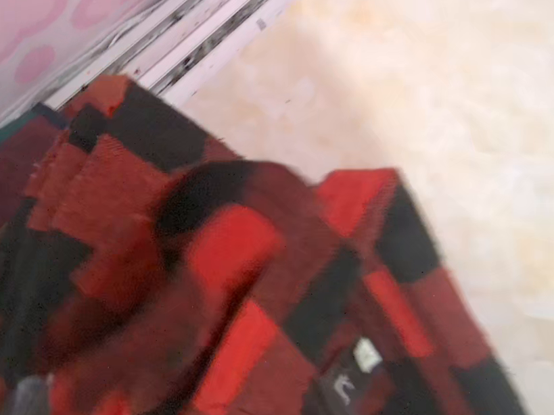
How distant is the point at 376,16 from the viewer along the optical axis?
33.6 cm

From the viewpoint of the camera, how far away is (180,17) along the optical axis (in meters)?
0.327

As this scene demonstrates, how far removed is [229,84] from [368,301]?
0.153 metres

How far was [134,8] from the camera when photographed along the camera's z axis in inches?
12.45

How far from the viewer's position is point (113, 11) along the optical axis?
295 millimetres

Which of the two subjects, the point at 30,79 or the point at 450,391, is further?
the point at 30,79

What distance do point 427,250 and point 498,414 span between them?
0.068 metres

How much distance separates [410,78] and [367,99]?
38 mm

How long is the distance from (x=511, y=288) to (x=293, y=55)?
7.85 inches

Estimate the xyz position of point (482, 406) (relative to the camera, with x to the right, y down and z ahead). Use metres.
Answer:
(0.079, 0.073, 0.220)

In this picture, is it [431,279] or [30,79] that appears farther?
[30,79]

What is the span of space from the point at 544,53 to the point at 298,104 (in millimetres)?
200

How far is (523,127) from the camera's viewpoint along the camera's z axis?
0.365 metres

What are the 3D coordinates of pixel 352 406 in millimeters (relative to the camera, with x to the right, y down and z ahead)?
(30, 81, 227)

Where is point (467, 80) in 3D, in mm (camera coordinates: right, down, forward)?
(131, -88, 355)

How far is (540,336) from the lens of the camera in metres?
0.346

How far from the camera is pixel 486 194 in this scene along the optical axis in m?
0.347

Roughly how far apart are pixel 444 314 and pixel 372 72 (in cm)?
17.3

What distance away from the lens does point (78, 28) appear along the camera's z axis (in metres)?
0.273

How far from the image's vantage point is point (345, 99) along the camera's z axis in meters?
0.320

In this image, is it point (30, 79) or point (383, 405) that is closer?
point (383, 405)
